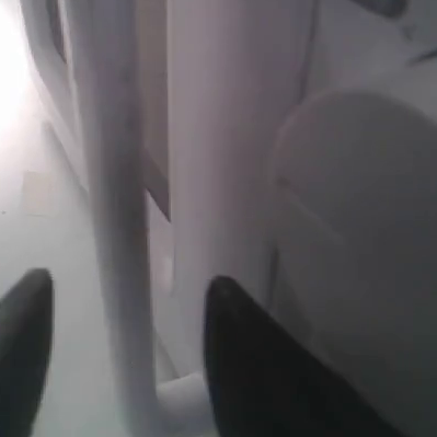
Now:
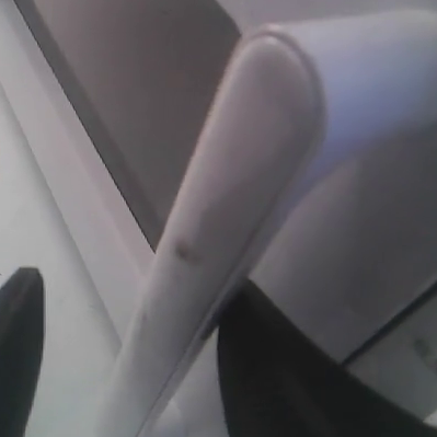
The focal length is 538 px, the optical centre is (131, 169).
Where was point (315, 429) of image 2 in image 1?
on the gripper
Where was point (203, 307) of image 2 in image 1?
moved
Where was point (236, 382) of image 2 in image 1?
on the gripper
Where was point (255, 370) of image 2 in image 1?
on the gripper
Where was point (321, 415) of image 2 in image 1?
on the gripper
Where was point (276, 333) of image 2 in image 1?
on the gripper
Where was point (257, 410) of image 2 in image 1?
on the gripper
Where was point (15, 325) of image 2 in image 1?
on the gripper
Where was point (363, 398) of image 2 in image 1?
on the gripper
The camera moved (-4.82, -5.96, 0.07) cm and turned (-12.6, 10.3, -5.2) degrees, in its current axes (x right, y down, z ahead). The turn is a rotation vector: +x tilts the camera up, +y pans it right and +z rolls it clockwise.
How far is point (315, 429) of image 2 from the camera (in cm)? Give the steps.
In image 1: it moves with the camera, so can't triangulate
Estimated depth ≈ 6.5 cm
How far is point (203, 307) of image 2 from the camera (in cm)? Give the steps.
In image 1: it moved, so can't triangulate
Estimated depth ≈ 10.4 cm
